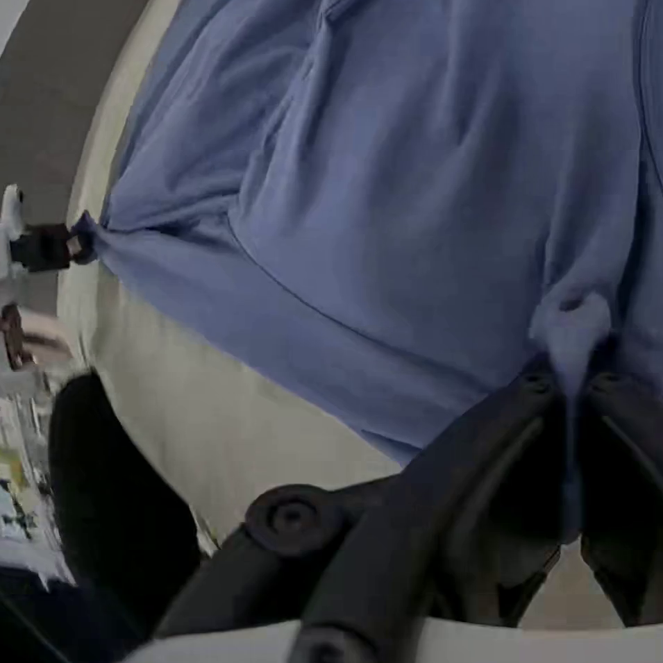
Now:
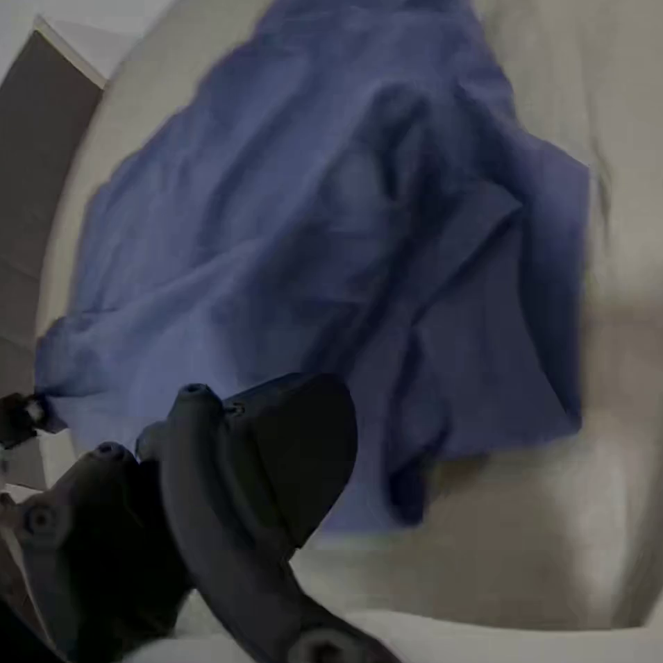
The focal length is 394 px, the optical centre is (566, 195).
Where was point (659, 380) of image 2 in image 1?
out of view
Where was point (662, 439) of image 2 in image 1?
out of view
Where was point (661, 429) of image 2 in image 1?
out of view
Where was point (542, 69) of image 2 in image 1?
out of view
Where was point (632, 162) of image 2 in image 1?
out of view
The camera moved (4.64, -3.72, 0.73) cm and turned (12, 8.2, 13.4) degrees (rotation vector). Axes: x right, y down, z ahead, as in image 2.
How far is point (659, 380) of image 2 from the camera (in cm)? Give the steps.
Same point in image 1: out of view, so can't triangulate
Estimated depth ≈ 11.7 cm
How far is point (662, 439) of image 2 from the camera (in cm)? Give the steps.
Same point in image 1: out of view, so can't triangulate
Estimated depth ≈ 10.9 cm
